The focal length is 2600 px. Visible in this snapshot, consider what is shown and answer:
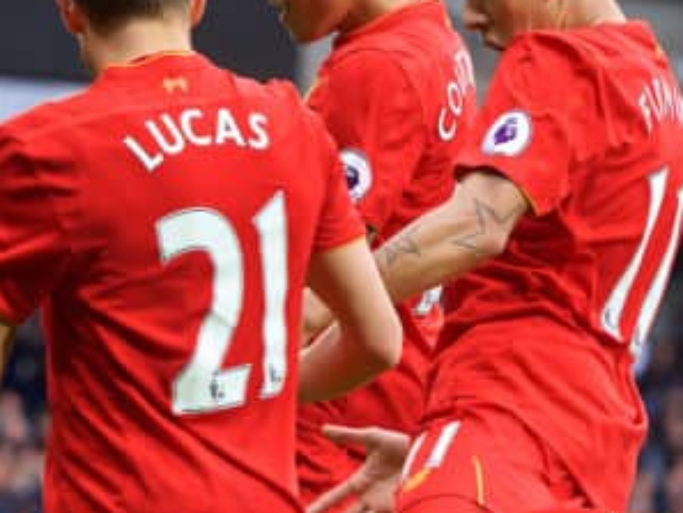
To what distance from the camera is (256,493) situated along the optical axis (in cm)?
488

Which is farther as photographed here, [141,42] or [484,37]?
[484,37]

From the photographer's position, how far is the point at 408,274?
5.76 meters

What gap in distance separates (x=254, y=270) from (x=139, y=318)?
243 millimetres

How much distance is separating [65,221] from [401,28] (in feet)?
6.30

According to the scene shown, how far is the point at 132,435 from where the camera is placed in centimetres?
480

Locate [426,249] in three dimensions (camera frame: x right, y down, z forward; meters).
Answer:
(0.19, -0.02, 5.72)

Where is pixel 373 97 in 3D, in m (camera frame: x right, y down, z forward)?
(0.08, -0.38, 6.29)

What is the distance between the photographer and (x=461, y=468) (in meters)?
5.68

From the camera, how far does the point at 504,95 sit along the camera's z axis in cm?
581

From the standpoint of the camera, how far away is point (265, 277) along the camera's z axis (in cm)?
492

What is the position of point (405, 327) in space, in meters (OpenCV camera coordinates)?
(0.16, 0.18, 6.60)

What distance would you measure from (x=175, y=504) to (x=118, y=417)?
0.64 feet

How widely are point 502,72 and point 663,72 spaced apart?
464 mm

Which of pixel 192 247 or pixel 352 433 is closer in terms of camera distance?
pixel 192 247

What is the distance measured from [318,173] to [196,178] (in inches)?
11.8

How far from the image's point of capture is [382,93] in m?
6.30

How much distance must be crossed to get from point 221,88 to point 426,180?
64.1 inches

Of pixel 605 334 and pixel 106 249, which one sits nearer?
pixel 106 249

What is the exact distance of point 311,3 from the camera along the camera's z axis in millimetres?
6410

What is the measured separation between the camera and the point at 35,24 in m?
22.3
